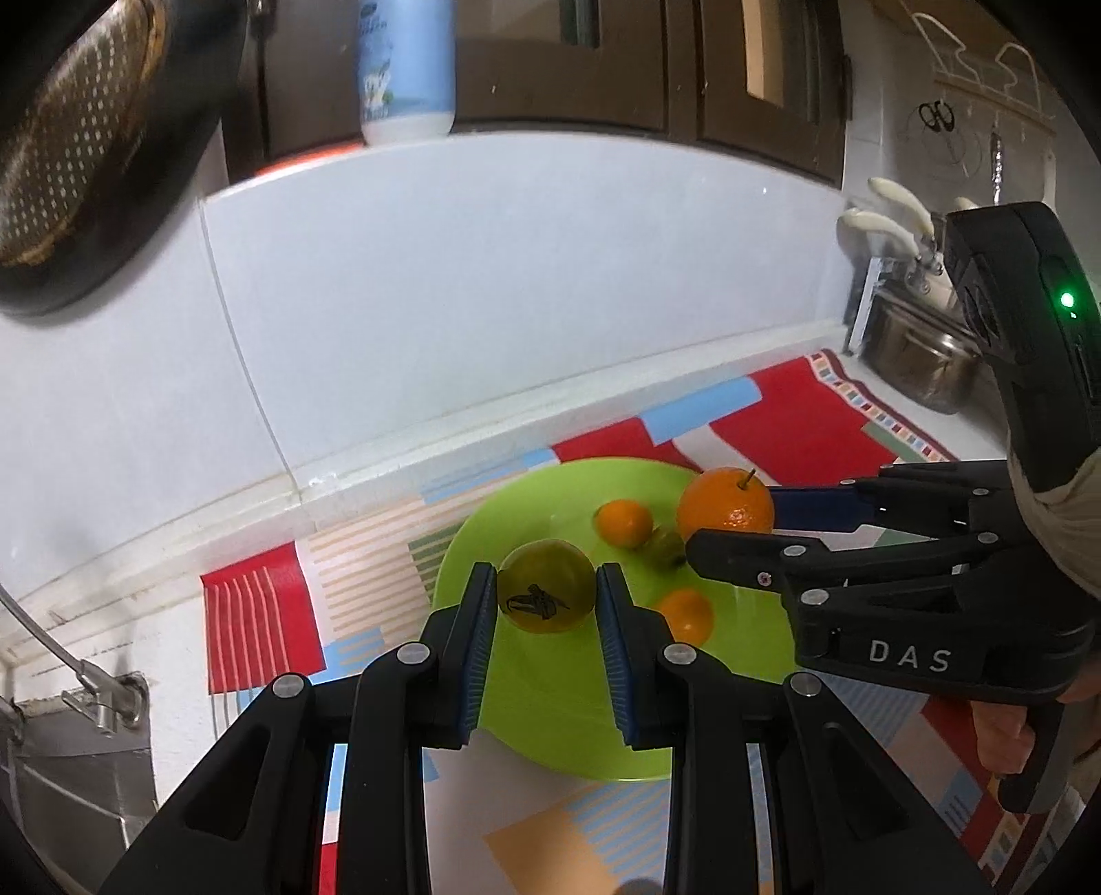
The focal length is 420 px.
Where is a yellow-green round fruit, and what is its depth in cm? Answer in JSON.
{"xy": [544, 582], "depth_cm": 11.6}
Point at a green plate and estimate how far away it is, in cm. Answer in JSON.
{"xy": [544, 703], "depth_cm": 18.4}
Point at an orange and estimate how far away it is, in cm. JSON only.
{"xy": [728, 498], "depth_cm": 14.3}
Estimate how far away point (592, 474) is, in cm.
30.0
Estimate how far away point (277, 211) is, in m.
0.157
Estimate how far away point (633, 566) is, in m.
0.252
